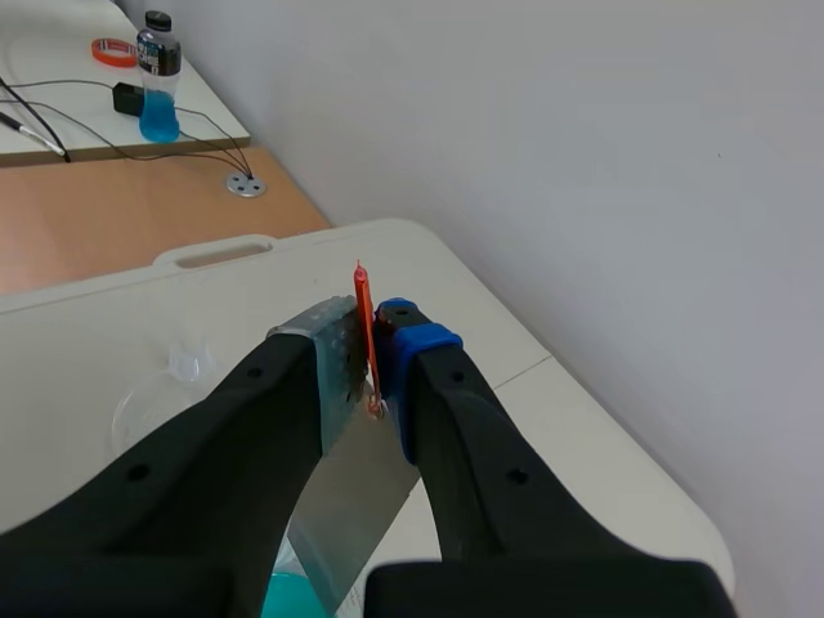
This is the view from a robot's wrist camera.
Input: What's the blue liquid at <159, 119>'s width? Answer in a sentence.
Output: The blue liquid at <159, 119> measures 6.2 centimetres across.
